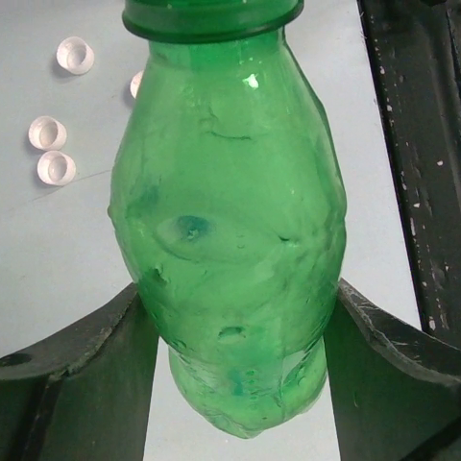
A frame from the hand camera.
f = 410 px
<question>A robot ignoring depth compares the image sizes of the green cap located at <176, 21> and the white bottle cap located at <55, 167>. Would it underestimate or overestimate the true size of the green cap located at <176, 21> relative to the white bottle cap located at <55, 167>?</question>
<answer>overestimate</answer>
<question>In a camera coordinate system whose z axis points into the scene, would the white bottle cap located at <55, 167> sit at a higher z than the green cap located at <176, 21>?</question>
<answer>yes</answer>
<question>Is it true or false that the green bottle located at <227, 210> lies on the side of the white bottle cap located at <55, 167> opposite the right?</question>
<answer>false</answer>
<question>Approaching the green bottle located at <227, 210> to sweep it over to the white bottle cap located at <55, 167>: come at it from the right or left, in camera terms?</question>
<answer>right</answer>
